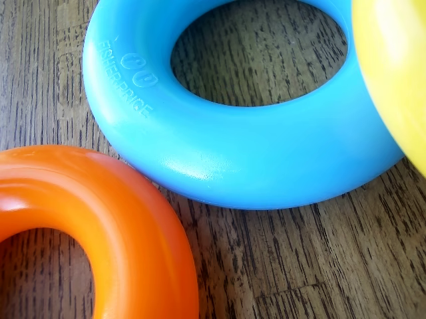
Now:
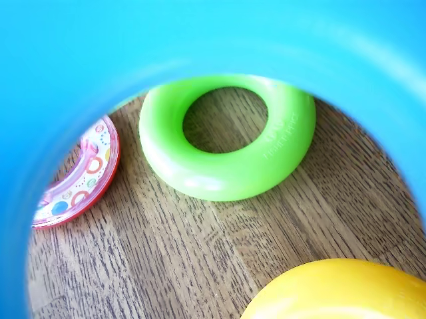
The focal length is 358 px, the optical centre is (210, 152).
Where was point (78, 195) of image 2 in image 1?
out of view
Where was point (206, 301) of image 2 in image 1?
[276, 47]
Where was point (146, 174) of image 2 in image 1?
out of view
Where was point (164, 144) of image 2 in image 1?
out of view
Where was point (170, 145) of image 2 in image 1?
out of view
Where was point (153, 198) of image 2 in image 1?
out of view
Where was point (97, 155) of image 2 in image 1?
out of view
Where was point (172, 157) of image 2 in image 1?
out of view
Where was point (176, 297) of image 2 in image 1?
[238, 39]
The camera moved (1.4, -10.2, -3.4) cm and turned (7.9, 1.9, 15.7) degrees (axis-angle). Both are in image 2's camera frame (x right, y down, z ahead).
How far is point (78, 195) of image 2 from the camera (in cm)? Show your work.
Same point in image 1: out of view, so can't triangulate
Depth ~ 21.5 cm
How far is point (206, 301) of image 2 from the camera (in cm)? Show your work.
Same point in image 1: (276, 47)
Lens distortion: small
Without the rotation = (276, 47) rotated by (-7.9, -1.9, -15.7) degrees = (239, 87)
Shift in y = 87 - 301 = -214 px
Pixels from centre = 87 - 152 = -65 px
Depth = (focal length * move down - pixels from centre * move ahead) / shift = (358 * (-10.2) - (-65) * (-3.4)) / (-214) = (-3651.6 - 221) / (-214) = -3872.6 / (-214) = 18.1 cm
